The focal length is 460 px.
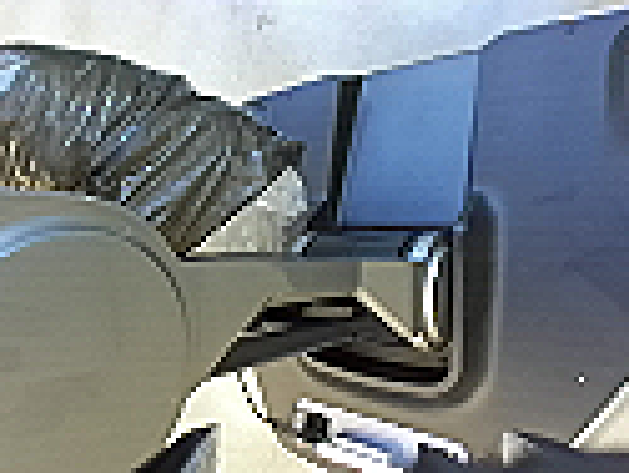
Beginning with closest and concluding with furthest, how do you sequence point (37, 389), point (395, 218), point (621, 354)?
1. point (37, 389)
2. point (621, 354)
3. point (395, 218)

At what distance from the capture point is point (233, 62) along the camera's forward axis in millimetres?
1015

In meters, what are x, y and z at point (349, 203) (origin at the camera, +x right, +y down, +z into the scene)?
(0.047, -0.044, 0.619)

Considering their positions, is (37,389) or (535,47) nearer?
(37,389)

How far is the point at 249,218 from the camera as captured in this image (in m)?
0.40

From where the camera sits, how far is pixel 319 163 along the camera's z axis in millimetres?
643

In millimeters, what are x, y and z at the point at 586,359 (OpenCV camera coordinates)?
(245, 112, 419)

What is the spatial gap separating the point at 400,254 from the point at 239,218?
0.16 m

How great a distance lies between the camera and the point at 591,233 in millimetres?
429

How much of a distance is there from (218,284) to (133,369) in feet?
0.21

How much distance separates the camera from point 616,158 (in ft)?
1.40

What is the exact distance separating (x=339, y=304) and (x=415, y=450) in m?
0.21

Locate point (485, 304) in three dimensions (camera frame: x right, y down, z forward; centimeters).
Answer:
(17.1, 6.8, 46.1)

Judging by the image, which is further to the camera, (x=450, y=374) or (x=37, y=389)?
(x=450, y=374)

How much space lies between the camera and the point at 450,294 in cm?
45.8

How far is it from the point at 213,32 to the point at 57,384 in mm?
1041

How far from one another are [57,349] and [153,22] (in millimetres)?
1221

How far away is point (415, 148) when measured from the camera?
0.57 m

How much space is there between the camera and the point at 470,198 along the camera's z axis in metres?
0.49

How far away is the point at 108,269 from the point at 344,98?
1.713 ft

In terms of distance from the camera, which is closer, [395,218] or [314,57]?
[395,218]

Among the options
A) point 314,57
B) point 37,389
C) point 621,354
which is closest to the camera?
point 37,389

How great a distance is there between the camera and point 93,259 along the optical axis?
0.571ft
